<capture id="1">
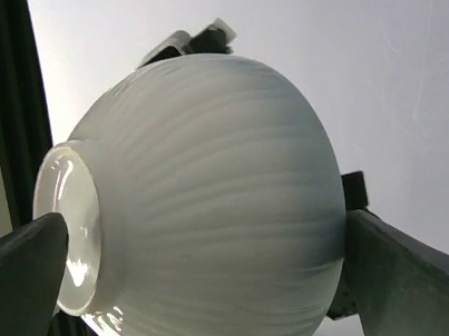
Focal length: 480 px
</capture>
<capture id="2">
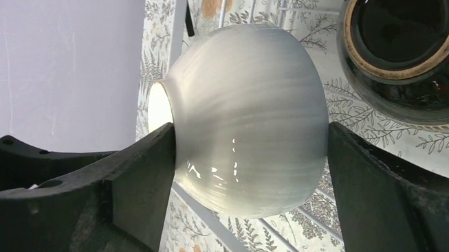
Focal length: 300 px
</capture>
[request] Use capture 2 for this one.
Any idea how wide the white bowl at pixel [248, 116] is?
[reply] About 8.0cm across.
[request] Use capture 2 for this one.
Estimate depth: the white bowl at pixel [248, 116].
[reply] It's about 13.4cm away.
